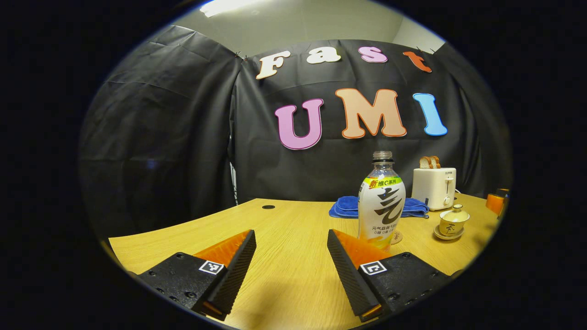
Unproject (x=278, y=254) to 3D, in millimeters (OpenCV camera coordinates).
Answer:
(-35, 202, 249)

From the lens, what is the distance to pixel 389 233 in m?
0.136

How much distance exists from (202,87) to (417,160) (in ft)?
4.616

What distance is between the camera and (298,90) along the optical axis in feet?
2.724

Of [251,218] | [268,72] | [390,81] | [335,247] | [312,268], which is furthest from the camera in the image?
[268,72]

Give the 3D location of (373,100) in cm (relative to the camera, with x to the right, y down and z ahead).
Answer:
(44.3, -43.1, 66.5)

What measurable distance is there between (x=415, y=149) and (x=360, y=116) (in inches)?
15.02

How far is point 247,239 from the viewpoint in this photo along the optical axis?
11.7cm

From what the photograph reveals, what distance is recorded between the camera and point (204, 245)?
0.247 m

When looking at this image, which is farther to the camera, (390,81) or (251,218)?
(390,81)

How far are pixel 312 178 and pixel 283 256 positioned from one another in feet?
1.984

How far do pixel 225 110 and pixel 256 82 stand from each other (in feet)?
1.171

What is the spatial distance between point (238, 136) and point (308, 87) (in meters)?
0.577

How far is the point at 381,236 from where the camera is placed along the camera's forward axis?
13.8 cm

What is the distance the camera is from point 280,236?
0.336 meters

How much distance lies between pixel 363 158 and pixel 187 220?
1.045 meters

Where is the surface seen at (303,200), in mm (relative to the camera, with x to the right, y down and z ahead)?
(48, 221, 836)

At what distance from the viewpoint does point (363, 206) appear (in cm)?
15.3

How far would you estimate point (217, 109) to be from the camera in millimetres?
818

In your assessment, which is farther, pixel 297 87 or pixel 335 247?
pixel 297 87

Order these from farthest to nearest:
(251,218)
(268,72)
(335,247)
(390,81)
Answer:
(268,72), (390,81), (251,218), (335,247)

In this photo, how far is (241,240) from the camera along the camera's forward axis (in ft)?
0.369
